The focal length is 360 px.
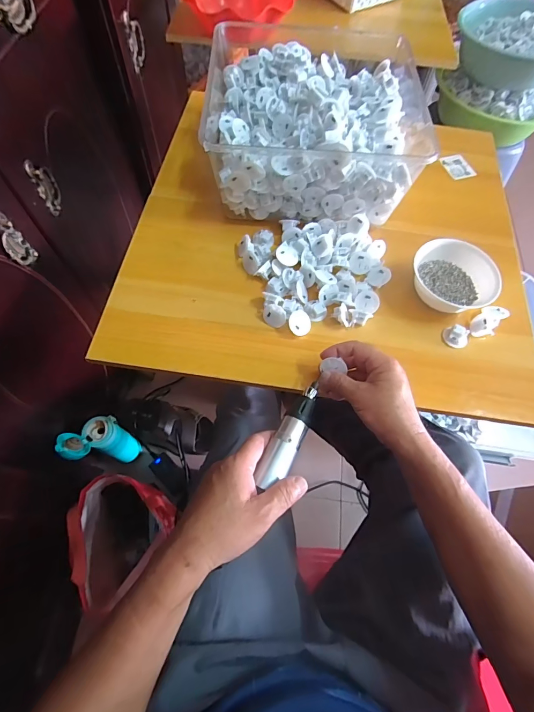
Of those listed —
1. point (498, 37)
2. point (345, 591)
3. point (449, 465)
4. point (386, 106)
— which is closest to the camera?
point (449, 465)

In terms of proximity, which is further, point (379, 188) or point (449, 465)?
point (379, 188)

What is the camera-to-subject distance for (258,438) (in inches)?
14.82

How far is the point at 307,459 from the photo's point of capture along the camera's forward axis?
90.8 centimetres

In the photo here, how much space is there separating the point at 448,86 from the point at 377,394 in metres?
0.952

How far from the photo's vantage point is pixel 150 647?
28.0 centimetres

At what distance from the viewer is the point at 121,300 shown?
490 millimetres

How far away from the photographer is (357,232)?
0.539 metres

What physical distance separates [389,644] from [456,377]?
1.065 feet

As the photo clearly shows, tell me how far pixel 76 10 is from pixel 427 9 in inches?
27.68

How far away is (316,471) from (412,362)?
1.628 feet

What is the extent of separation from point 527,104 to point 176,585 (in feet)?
3.855

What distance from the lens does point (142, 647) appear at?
0.274 metres

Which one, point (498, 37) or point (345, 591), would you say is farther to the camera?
point (498, 37)

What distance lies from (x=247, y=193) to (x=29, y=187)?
12.14 inches

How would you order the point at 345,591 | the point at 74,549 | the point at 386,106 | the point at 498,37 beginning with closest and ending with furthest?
the point at 345,591, the point at 386,106, the point at 74,549, the point at 498,37

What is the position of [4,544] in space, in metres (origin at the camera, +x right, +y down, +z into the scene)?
(-0.355, 0.256, 0.490)

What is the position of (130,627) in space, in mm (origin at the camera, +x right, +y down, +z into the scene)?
(-104, 207, 275)

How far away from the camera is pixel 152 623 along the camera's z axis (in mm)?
277

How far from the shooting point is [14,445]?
0.557 meters

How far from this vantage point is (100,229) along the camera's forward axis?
71.7cm

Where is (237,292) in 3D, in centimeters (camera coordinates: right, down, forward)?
(-4.2, -9.0, 51.5)

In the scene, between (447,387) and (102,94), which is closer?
(447,387)
